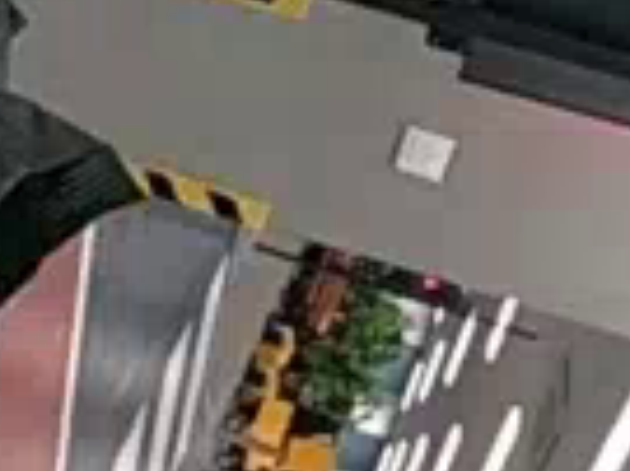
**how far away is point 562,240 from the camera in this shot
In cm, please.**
262.6 cm

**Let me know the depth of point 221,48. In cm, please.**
255.9 cm

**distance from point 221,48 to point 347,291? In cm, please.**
710.4 cm

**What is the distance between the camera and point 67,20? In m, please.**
2.601 m

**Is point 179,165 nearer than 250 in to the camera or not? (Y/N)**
Y

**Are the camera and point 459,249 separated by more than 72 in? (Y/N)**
Y

